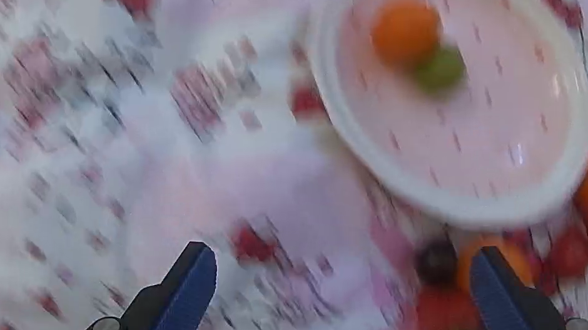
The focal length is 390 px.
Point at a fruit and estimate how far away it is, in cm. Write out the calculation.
Location: (406, 27)
Edge pixels: (371, 31), (440, 31)
Size in the image = 440 - 371 = 69 px
Actual size ≈ 4.0 cm
Depth = focal length * actual size / size in the image = 390 * 4.0 / 69 = 22.6 cm
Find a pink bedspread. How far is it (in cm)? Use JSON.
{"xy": [104, 97], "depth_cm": 18.7}
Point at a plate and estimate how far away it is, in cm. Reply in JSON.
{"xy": [493, 154], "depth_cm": 23.3}
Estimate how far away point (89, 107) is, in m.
0.18
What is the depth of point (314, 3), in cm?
22.5
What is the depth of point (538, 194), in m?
0.21
